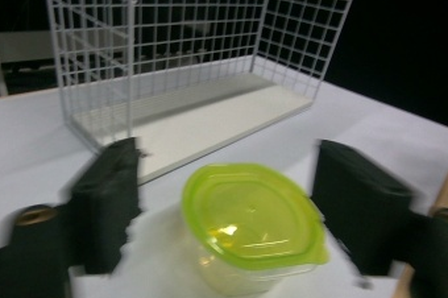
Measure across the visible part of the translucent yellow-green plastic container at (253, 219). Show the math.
Physical size ≈ 10.2 cm
Opposite edges: (238, 164), (270, 287)
Size in the image = √((270 - 238)² + (287 - 164)²) = 127 px
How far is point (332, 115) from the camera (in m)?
0.524
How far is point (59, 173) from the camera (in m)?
0.299
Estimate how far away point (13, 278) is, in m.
0.047
